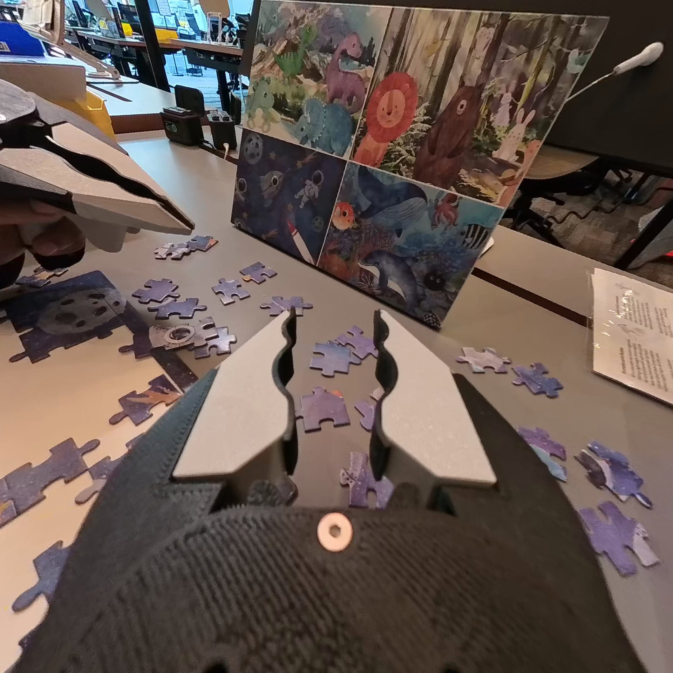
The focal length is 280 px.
Input: I'd like to know which is nearer the camera: point column 570, row 109 or point column 204, row 24.
Output: Point column 570, row 109
Input: Work out which of point column 460, row 552 and point column 386, row 407 is closer to the camera.
Output: Point column 460, row 552
Input: Depth of point column 633, row 501 from the viewer? [meters] A rough figure will do.
Output: ~0.18 meters
Input: What's the distance to point column 290, row 103 from the camera position? [meters] A rough figure will do.
Output: ~0.29 meters
Input: distance point column 271, row 381 and point column 460, row 552
[meters] A rough figure will do.
Output: ~0.06 meters
